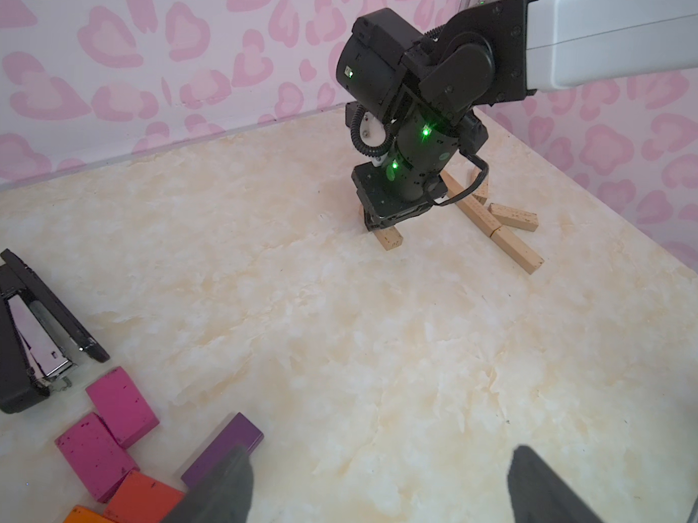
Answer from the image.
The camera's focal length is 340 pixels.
From the wrist camera's view, if the gripper slides left, is it moving away from or toward the black stapler?
toward
If things can only be pushed rightward in the camera's view, which of the black stapler or the purple block @ x=240, y=432 should be pushed to widen the gap between them?
the purple block
To reach the magenta block @ x=98, y=460 from the image centre, should the gripper move away from or towards the image's left edge?
towards
Would panning the wrist camera slightly left bring the magenta block @ x=98, y=460 nearer the image centre?
yes
